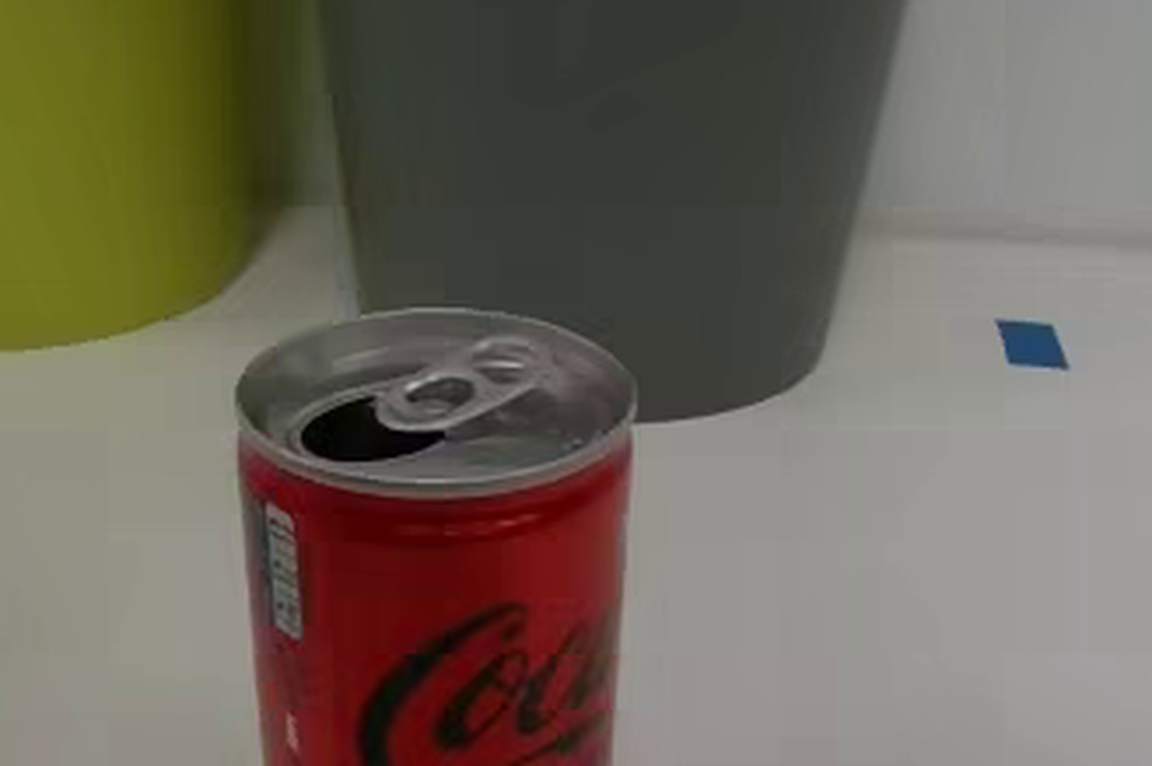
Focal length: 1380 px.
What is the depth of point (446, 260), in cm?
39.2
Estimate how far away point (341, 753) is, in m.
0.18
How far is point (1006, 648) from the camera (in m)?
0.31
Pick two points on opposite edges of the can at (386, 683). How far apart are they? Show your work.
Physical size ~ 4.7 cm
Edges: (260, 683), (614, 683)
Size in pixels = 614 - 260 = 354 px
